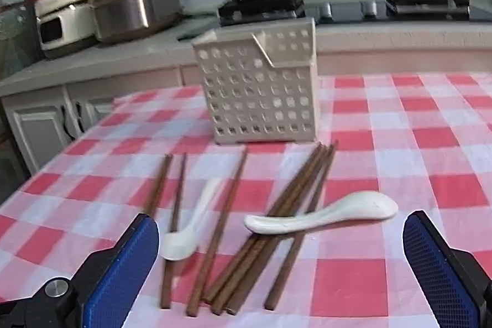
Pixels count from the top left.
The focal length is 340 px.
What would you say the width of the basket is? Measure in millimeters. Leave out the unit. -> 148
distance camera the white ceramic spoon @ 360,206
Measure in millimeters. Leave out the unit. -> 299
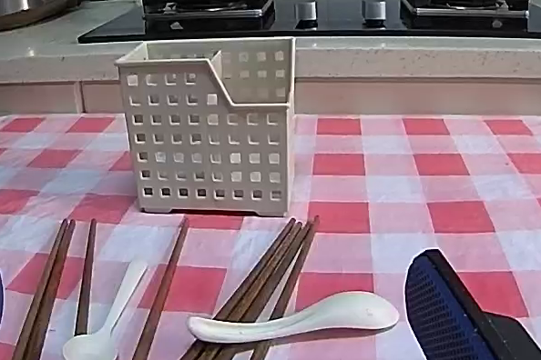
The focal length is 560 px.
distance camera the white ceramic spoon @ 345,310
Measure in millimeters. Leave out the unit. -> 345
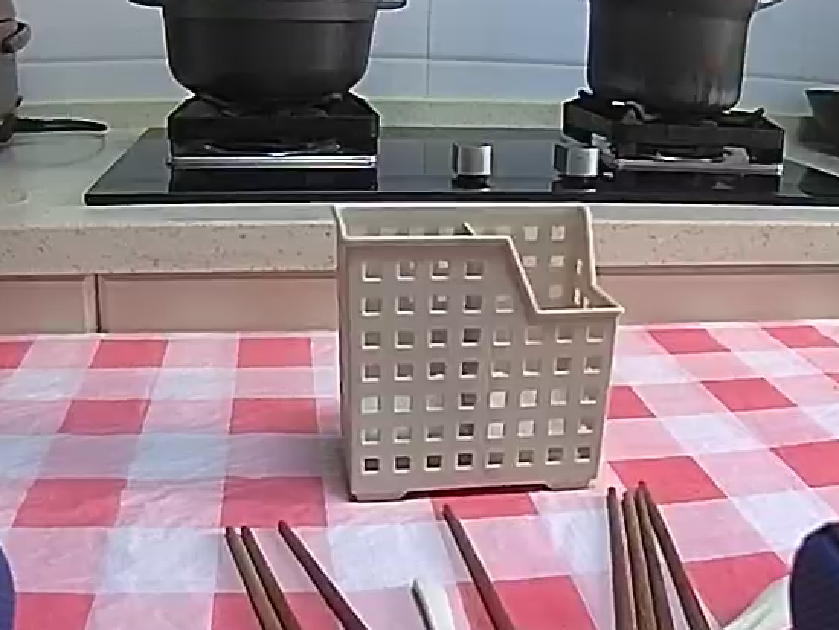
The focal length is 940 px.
distance camera the cream perforated utensil basket
Measure in millimeters. Leave out the unit. -> 483
